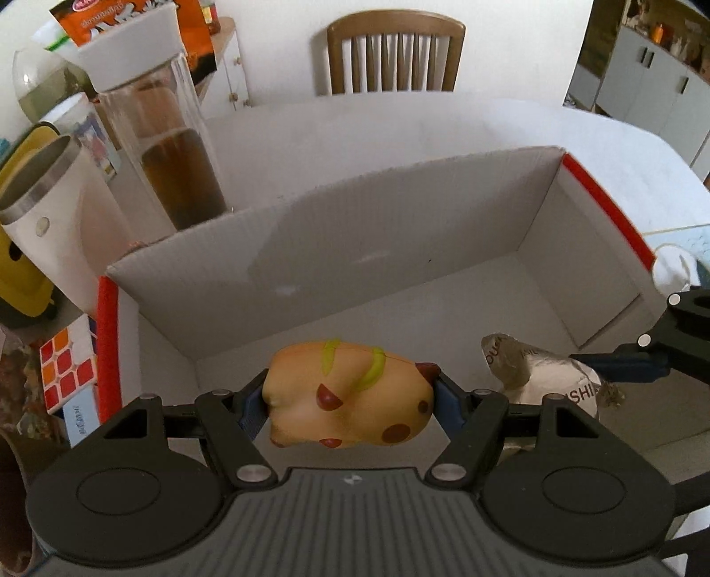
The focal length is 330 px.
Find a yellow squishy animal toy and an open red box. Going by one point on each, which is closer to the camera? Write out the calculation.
Yellow squishy animal toy: at (346, 394), depth ≈ 10.8 cm
Open red box: at (399, 248), depth ≈ 19.7 cm
Depths: 10.8 < 19.7
Closer: yellow squishy animal toy
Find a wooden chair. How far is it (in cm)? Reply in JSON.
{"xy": [399, 24], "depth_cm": 70.0}
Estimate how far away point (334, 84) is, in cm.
80.3
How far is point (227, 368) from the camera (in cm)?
20.9
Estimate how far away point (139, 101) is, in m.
0.144
